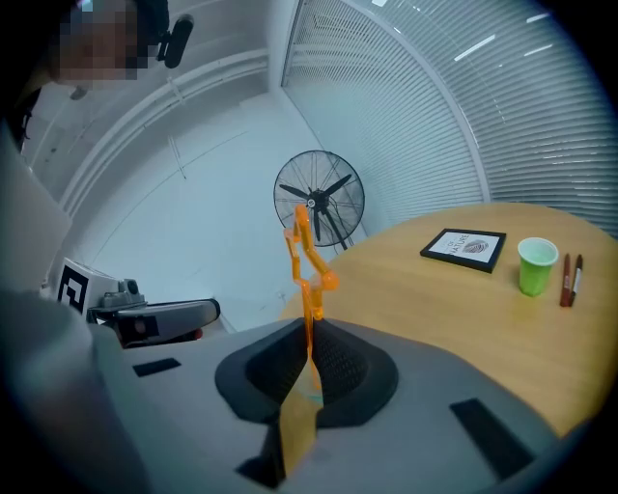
(1) Range to the spot at pixel 351,226, in centimetres?
Solution: 111 centimetres.
(2) Estimate the depth separation of the spot at pixel 300,133 relative to the spot at pixel 311,197. Answer in centimetres.
Solution: 20 centimetres.
(3) Which of these two is further from the camera: the spot at pixel 205,302, the spot at pixel 264,216?
Solution: The spot at pixel 264,216.
(4) What's the distance from my viewpoint to the spot at pixel 296,148, in centimetres?
Solution: 142 centimetres.
(5) Please tell me the depth of the spot at pixel 253,179 as seen from the camera. Answer in centimetres.
Solution: 137 centimetres.
